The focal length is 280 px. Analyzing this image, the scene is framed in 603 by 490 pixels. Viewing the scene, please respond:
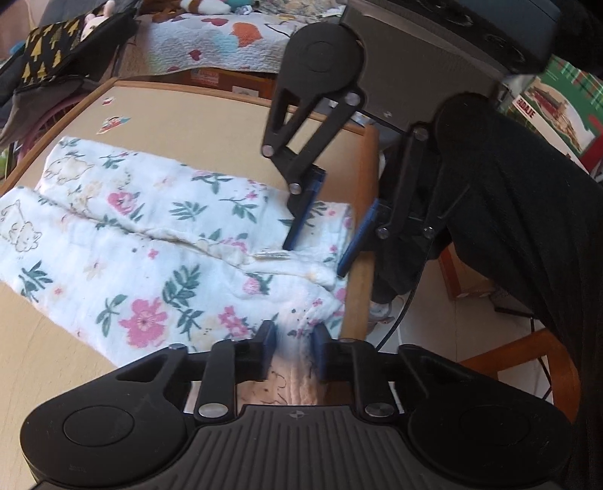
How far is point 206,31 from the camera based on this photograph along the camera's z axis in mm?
633

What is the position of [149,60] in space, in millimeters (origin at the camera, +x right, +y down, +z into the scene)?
(-531, -710, 708)

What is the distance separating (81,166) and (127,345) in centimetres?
15.9

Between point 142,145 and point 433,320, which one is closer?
point 142,145

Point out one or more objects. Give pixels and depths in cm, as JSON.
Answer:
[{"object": "floral garment", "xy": [158, 241], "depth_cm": 15.8}]

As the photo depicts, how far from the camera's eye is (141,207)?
0.171 meters

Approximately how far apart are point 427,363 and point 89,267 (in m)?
0.187

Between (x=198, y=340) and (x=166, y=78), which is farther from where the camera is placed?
(x=166, y=78)

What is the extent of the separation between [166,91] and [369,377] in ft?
1.238

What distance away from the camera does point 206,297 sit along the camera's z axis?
0.153 meters

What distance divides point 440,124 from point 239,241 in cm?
13.7

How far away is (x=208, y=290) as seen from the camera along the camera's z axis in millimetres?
155

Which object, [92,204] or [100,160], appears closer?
[92,204]

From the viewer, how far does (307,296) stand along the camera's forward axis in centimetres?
16.2

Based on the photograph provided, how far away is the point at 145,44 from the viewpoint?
2.133ft

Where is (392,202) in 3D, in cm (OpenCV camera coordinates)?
(5.2, -3.2, 14.9)

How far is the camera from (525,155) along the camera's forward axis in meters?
0.224

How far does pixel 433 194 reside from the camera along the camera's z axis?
13.5cm
